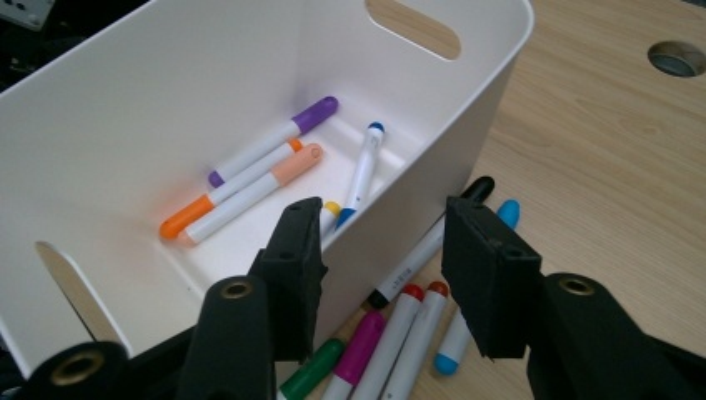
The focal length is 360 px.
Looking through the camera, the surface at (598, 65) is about 0.346 metres away.
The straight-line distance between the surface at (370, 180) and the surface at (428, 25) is 0.211 metres.
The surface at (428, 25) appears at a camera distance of 0.393 metres.
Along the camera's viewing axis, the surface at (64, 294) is 0.167 metres out.
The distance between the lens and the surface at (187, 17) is 0.221 metres.
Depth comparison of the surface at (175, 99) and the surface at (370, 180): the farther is the surface at (370, 180).
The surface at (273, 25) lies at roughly 0.268 metres from the camera.
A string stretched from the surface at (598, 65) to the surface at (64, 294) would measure 0.447 metres.
